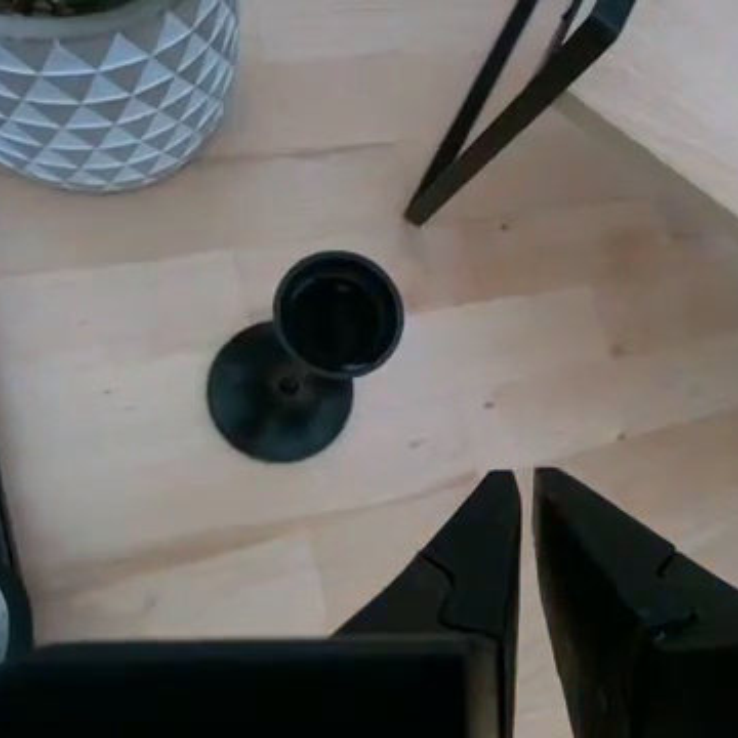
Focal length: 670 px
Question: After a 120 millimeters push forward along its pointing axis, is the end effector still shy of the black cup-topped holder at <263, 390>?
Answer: Yes.

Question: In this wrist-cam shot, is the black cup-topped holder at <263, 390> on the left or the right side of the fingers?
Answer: Left.

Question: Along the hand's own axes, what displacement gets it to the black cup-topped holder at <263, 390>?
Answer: 100 millimeters left, then 55 millimeters down, then 189 millimeters forward.

